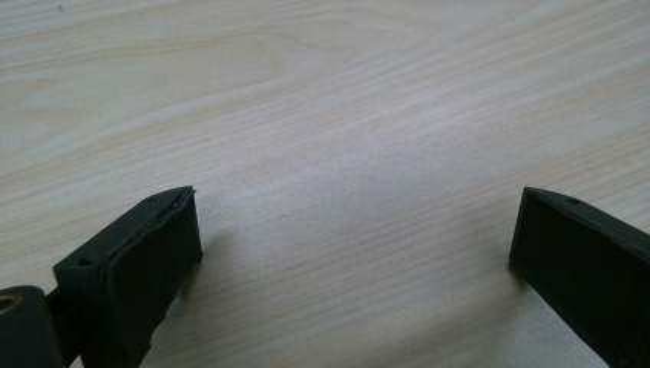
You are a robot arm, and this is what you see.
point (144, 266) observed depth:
66 millimeters.
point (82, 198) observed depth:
111 millimeters.
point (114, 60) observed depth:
138 millimeters.
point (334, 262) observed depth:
101 millimeters.
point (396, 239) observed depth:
104 millimeters.
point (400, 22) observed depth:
147 millimeters.
